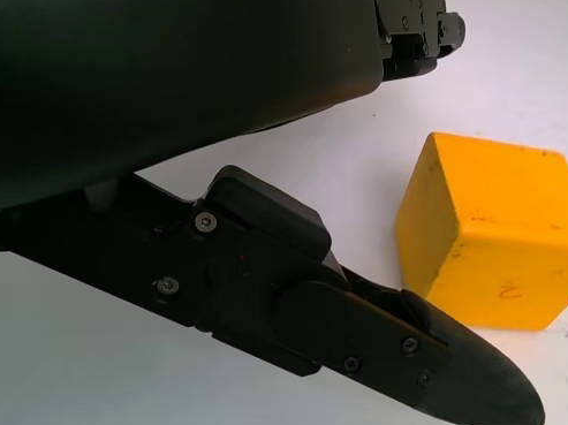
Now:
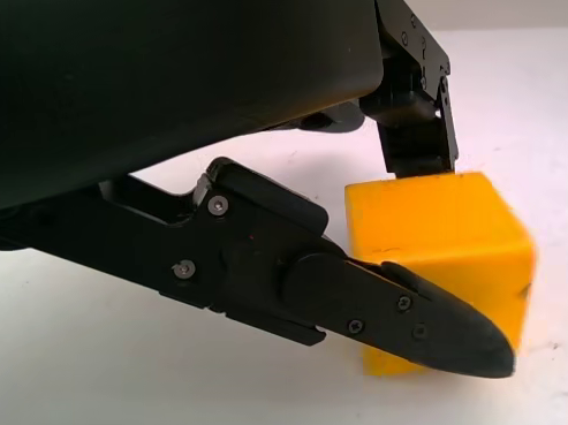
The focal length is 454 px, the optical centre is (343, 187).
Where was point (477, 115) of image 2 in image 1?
[549, 84]
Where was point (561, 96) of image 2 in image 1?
out of view
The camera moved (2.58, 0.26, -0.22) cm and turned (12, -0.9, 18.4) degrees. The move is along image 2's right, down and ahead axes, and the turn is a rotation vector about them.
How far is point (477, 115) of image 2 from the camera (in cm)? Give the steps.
Match in image 1: (549, 84)
Lens distortion: small
Without the rotation = (549, 84) rotated by (-12, 0.9, -18.4) degrees = (522, 120)
Parallax in x = 522 - 477 = 45 px
Pixels from centre = 522 - 343 = 179 px
Depth = (focal length * move right - pixels from centre * move ahead) / parallax = (454 * 2.58 - 179 * (-0.22)) / 45 = (1171.32 - (-39.38)) / 45 = 1210.7 / 45 = 26.9 cm
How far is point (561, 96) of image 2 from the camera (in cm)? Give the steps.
Match in image 1: out of view, so can't triangulate
Estimated depth: about 27.5 cm
